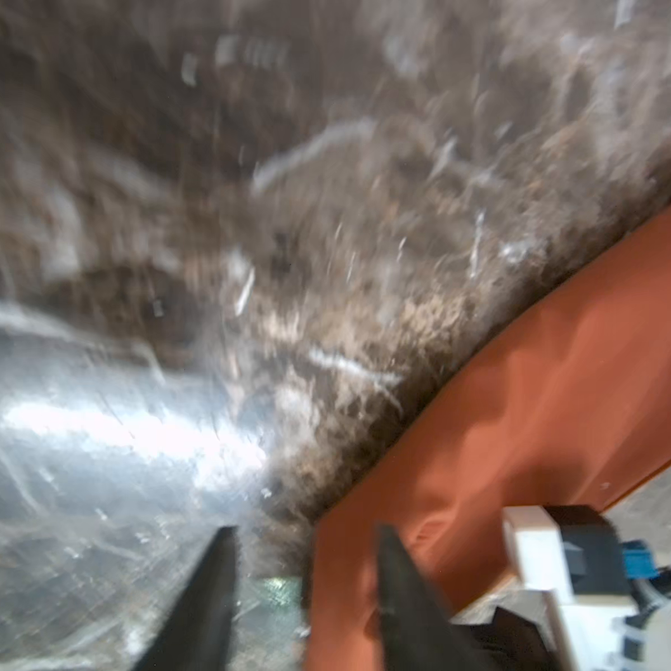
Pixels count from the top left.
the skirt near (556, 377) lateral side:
Right.
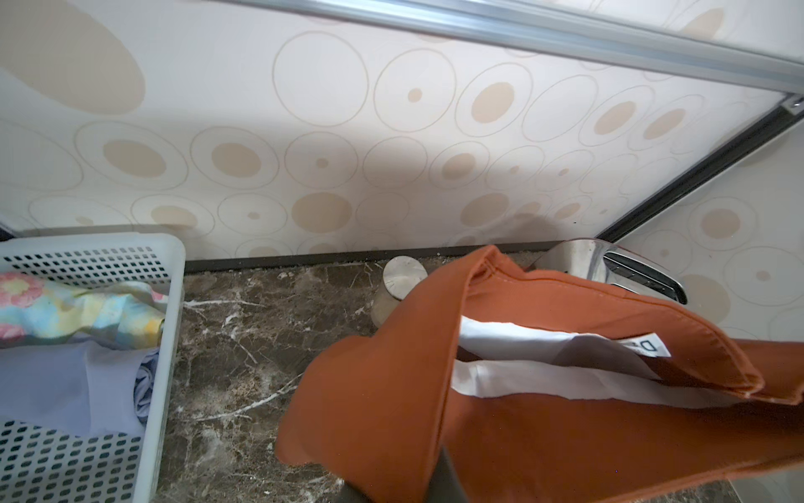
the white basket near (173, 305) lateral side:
Left.
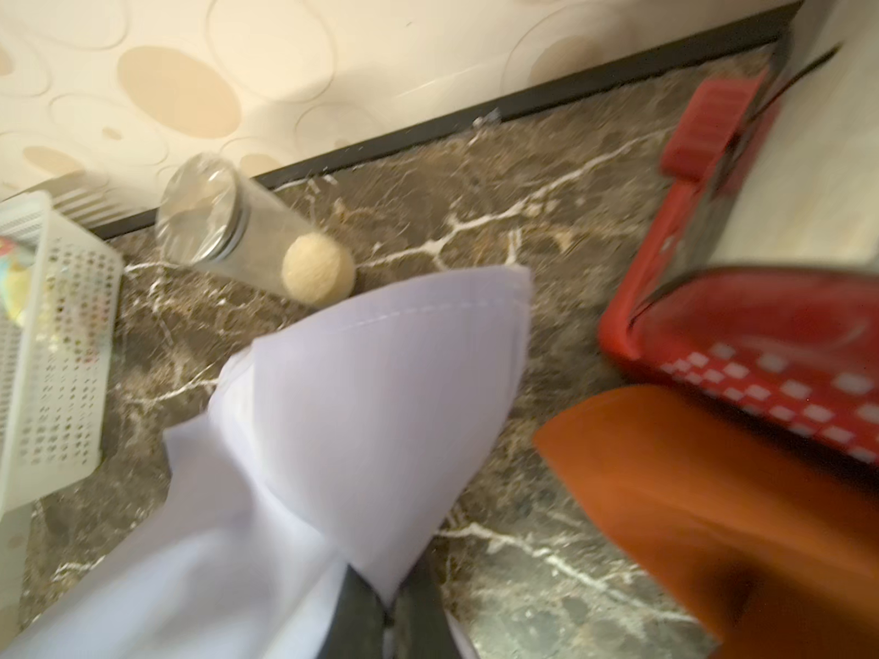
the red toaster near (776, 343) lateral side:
Right.
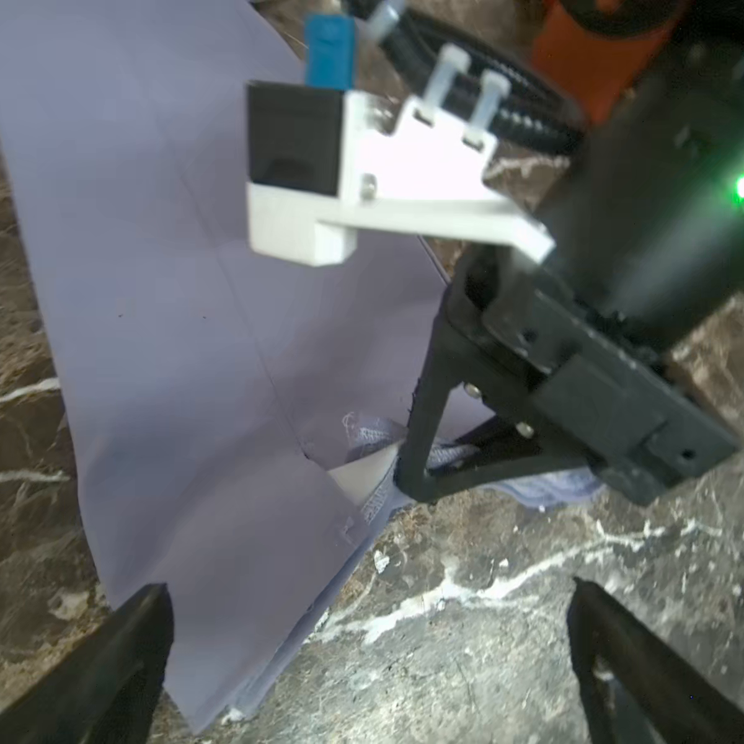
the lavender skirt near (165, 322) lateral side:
Left.
